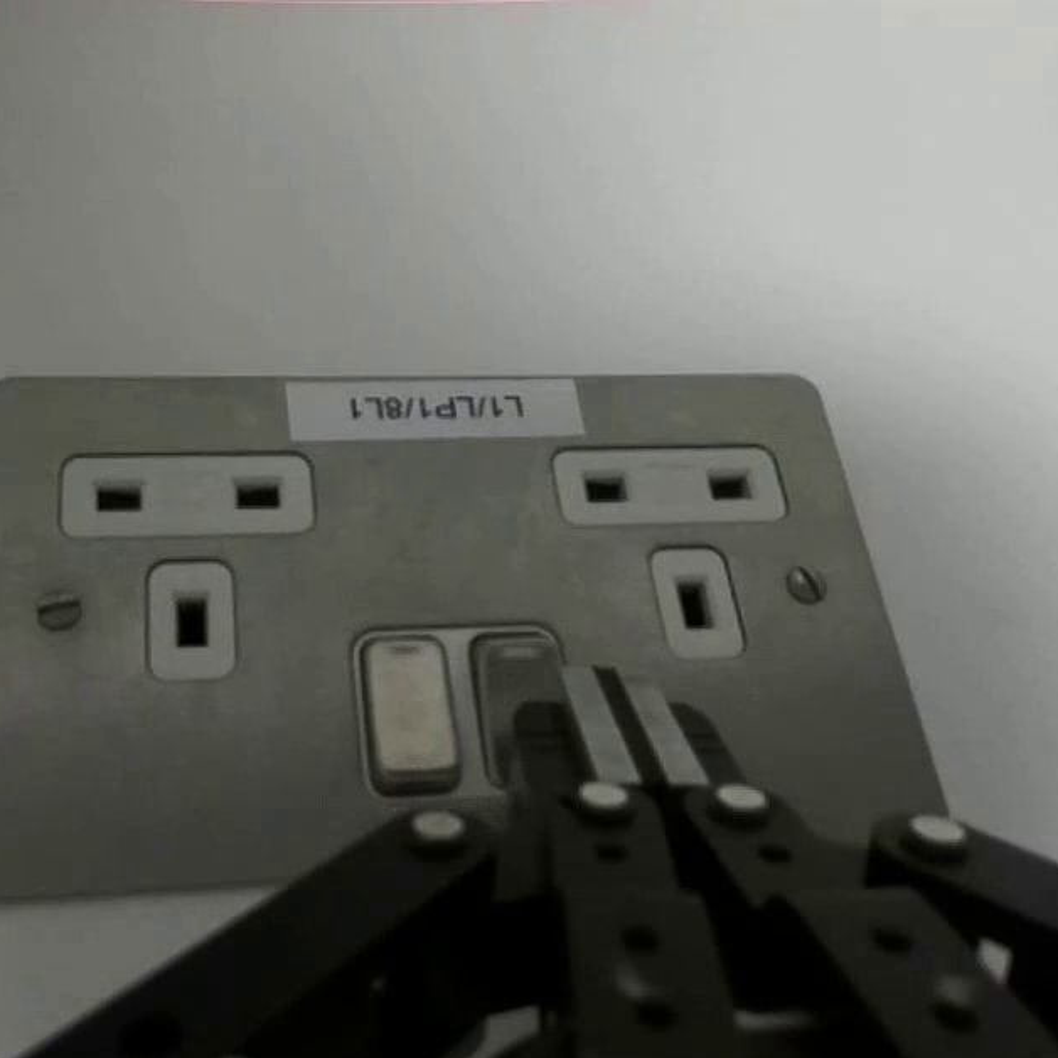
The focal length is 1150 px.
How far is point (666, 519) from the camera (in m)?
0.195
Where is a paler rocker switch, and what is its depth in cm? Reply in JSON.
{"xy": [411, 708], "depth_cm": 17.5}
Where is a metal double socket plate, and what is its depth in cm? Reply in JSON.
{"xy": [430, 556], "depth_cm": 18.7}
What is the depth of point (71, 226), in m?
0.209
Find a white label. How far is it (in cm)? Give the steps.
Position in the image: (435, 410)
Edge pixels: (289, 412), (580, 408)
Size in the image = √((580 - 289)² + (412 - 408)²) = 291 px
Physical size ≈ 5.1 cm
Distance = focal length · physical size / size in the image = 1150 · 5.1 / 291 = 20.2 cm
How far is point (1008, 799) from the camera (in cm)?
18.0
